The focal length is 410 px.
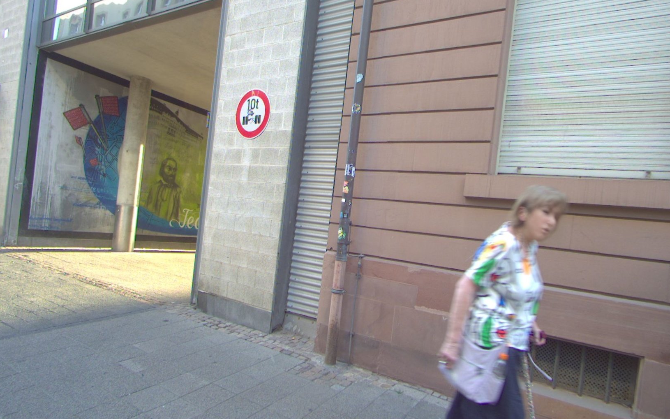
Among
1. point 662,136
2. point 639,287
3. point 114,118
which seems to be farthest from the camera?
point 114,118

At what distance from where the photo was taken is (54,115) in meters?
9.41

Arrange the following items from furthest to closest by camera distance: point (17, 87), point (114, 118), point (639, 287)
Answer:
1. point (114, 118)
2. point (17, 87)
3. point (639, 287)

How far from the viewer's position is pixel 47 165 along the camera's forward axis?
30.7 feet

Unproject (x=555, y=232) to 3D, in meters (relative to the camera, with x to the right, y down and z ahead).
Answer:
(1.10, 0.11, 1.99)

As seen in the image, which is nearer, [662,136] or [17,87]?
[662,136]

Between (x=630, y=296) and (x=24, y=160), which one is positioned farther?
(x=24, y=160)

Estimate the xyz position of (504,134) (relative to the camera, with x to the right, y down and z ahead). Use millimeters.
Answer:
(1501, -637, 3588)

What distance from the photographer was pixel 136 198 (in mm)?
10355

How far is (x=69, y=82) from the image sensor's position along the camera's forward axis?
31.7 feet

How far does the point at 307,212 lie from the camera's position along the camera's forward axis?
15.5 ft

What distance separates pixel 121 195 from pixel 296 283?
24.1 feet

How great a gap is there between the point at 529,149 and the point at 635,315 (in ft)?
4.82

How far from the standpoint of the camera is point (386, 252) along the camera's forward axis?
12.6 ft

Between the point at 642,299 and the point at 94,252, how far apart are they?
10584 millimetres

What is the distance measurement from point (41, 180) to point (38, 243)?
1.36 meters

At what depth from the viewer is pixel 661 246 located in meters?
2.73

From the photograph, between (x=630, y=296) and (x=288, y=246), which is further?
(x=288, y=246)

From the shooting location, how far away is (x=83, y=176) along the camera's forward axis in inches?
394

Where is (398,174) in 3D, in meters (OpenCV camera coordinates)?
(0.61, -0.32, 3.85)

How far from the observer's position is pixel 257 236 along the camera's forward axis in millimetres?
4810

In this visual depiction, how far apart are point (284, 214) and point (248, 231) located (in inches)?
22.9

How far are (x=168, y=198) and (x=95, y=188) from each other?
2.03m
